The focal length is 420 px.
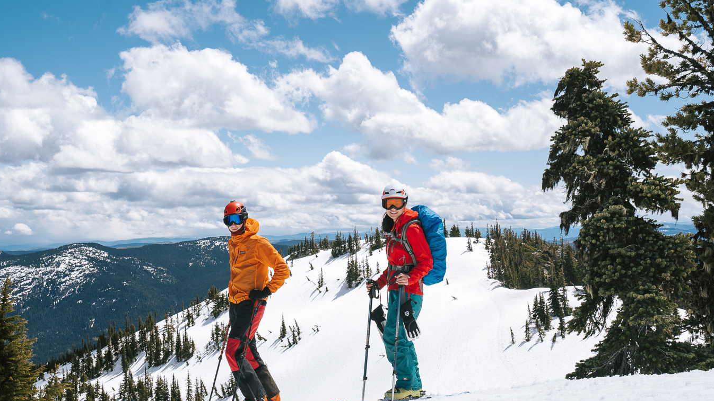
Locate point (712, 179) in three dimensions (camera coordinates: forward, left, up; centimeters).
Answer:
(1193, -957, 56)

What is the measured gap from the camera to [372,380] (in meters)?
51.0

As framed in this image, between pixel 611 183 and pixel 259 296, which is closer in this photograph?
pixel 259 296

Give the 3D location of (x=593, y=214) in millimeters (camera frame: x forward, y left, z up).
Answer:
(12077, -6562, -401)

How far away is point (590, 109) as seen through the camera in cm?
1285

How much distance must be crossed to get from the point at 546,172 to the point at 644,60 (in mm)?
4151

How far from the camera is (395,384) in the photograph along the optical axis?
7.25m

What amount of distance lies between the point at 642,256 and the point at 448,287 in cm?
6766

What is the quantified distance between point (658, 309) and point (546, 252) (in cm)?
350

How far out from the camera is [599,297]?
1269 cm

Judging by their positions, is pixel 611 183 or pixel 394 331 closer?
pixel 394 331

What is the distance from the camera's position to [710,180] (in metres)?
11.7

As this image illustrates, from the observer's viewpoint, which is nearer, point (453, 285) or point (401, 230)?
point (401, 230)

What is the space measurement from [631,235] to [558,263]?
2.50m

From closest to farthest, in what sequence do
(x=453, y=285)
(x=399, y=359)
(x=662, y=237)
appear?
(x=399, y=359) < (x=662, y=237) < (x=453, y=285)

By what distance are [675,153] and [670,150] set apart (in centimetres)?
16

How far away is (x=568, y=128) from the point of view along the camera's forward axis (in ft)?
41.2

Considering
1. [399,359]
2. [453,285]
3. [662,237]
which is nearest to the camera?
[399,359]

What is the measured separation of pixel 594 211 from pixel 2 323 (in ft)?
76.3

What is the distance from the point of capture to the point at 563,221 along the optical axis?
44.1 ft

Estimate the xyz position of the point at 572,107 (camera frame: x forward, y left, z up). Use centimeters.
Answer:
(1324, -651, 281)

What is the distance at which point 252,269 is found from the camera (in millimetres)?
7866

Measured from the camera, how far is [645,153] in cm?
1230
